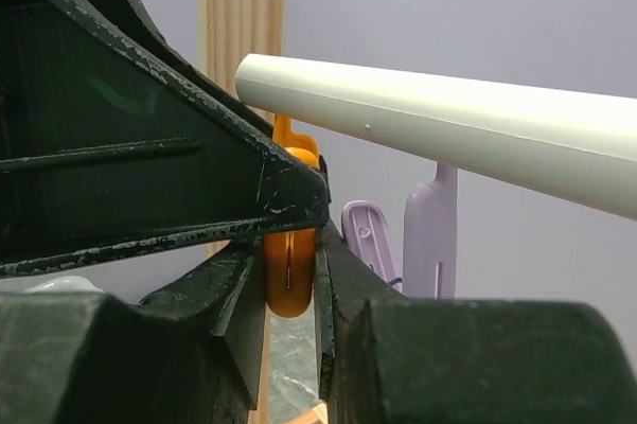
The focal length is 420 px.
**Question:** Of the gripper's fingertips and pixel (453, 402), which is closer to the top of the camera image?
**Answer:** the gripper's fingertips

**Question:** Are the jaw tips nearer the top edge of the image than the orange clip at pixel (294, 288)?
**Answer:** yes

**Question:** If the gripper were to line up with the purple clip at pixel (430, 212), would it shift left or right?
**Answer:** right

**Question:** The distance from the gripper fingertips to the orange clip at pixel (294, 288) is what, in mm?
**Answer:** 68

